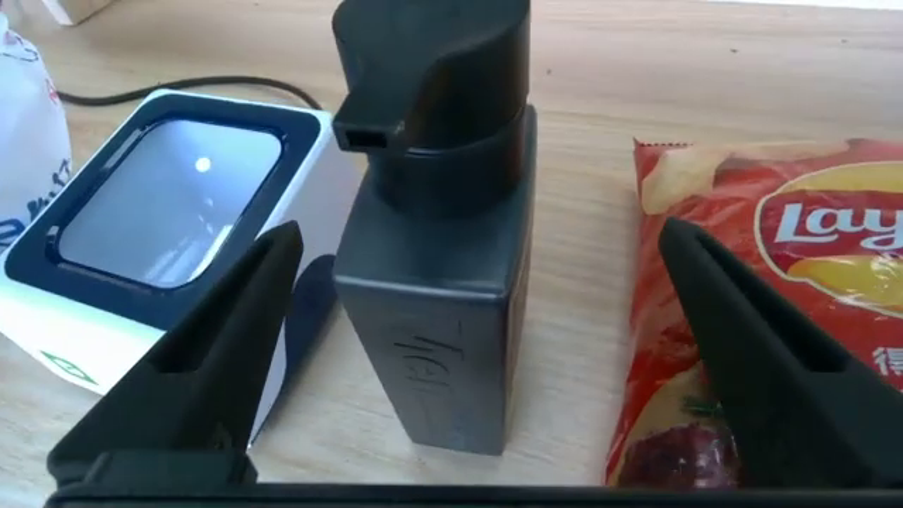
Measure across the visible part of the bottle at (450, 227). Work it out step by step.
Physical span ≈ 3.6 cm
Edges: (346, 227), (531, 227)
Span in the image = 531 − 346 = 185 px
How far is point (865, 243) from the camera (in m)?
0.139
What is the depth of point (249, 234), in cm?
13.7
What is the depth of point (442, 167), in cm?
7.7
